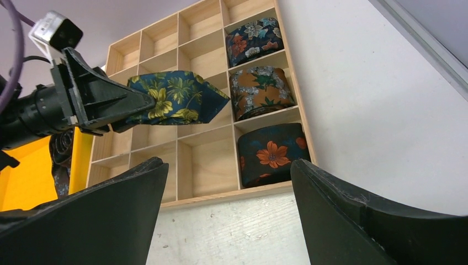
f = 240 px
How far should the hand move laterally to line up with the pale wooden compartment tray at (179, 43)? left 11 cm
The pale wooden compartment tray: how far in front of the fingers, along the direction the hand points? 41 cm
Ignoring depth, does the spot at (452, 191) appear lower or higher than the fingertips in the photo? lower
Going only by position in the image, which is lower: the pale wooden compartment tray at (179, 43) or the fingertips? the fingertips
